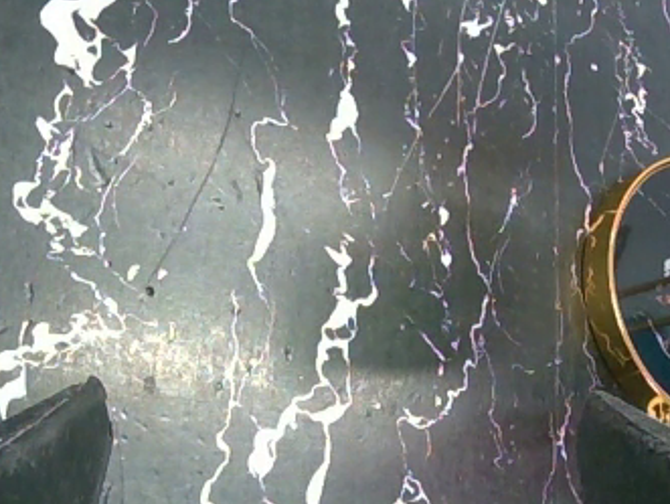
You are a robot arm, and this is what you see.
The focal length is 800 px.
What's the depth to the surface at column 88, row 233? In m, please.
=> 0.322 m
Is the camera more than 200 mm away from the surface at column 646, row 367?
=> yes
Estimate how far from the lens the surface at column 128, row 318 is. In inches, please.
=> 12.6 in
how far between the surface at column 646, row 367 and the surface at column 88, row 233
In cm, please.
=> 27.9 cm
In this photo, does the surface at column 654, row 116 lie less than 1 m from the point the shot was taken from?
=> yes
